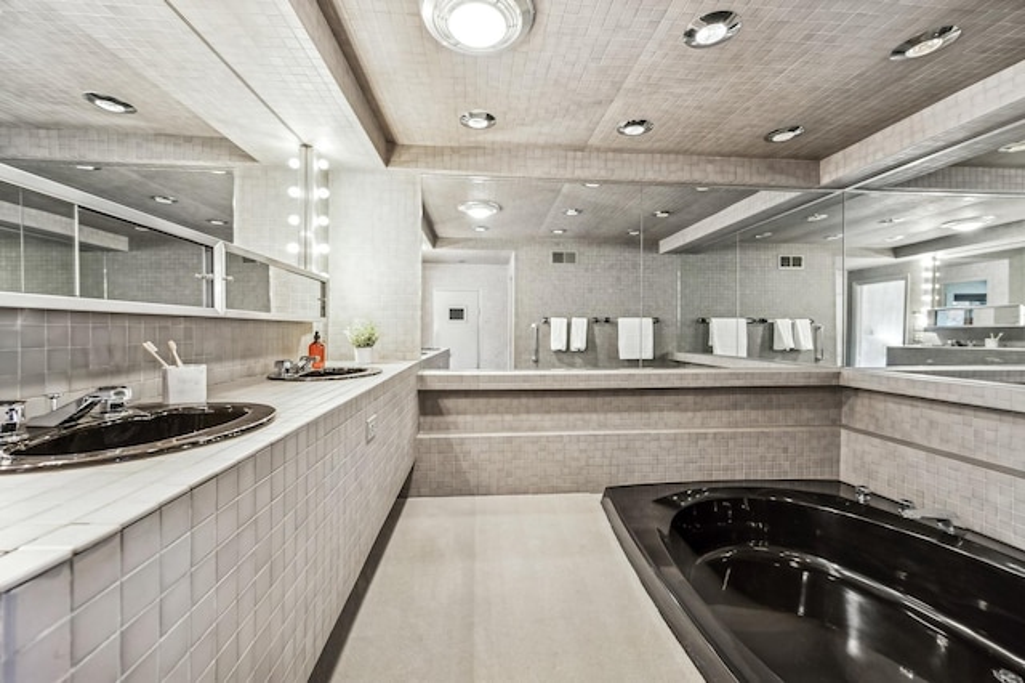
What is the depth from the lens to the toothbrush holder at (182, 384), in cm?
124.0
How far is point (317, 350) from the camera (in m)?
2.391
